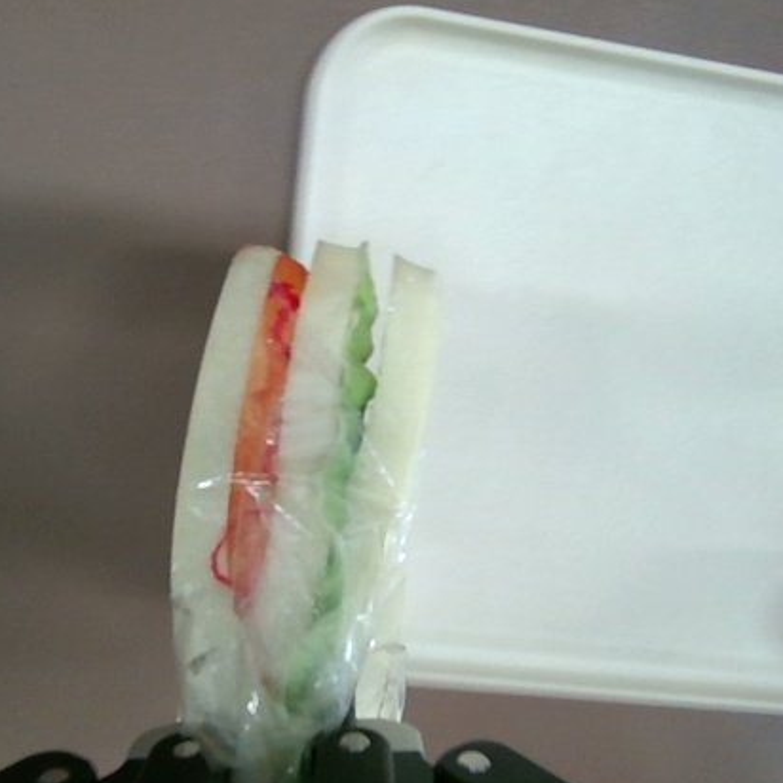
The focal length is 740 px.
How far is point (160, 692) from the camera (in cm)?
33.9
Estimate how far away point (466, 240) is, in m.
0.28
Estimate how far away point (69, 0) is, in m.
0.25
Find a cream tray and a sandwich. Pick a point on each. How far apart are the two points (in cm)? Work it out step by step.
Cream tray: pixel (673, 350), depth ≈ 30.2 cm
Sandwich: pixel (303, 485), depth ≈ 14.3 cm
Offset across the image ≈ 14.0 cm
Depth offset = 30.2 - 14.3 = 15.9 cm
Total distance = √(offset across the image² + depth offset²) = √(14.0² + 15.9²) = 21.2 cm
